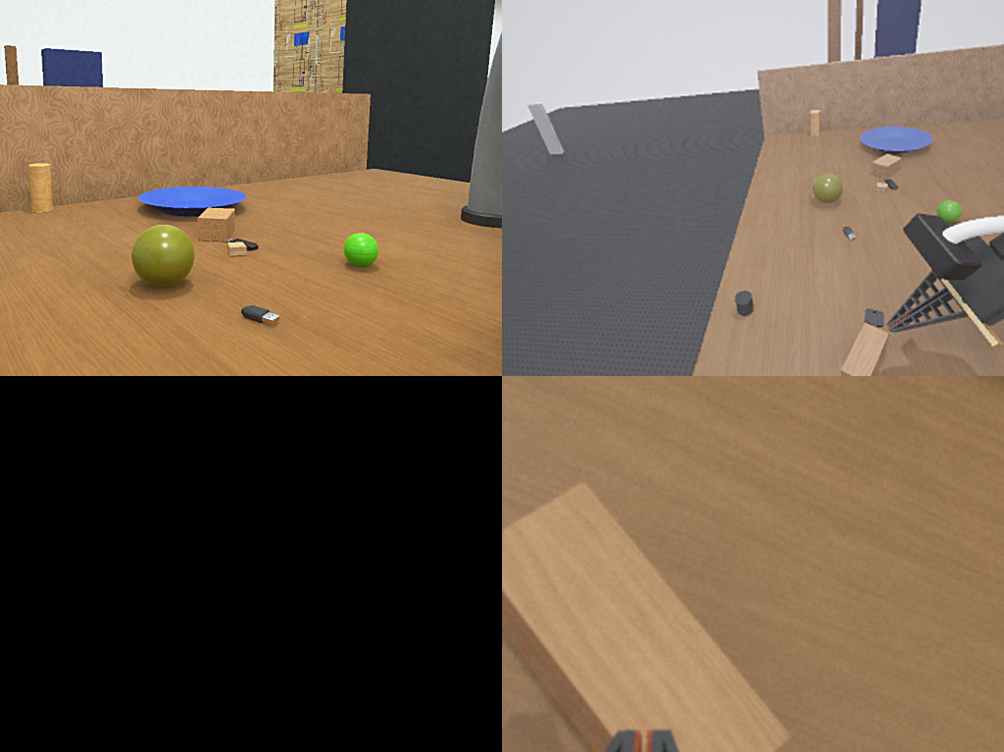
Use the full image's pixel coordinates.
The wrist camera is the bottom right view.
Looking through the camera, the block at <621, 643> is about 15.7 centimetres away.
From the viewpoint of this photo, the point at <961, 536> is 23.2 centimetres away.
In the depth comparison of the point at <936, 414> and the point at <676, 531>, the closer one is the point at <676, 531>.
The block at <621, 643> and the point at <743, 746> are 3.4 centimetres apart.
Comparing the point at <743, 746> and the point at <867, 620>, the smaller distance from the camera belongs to the point at <743, 746>.
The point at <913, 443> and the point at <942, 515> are 2.6 centimetres apart.
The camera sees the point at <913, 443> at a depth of 24.0 centimetres.
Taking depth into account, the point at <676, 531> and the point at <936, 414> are 10.4 centimetres apart.
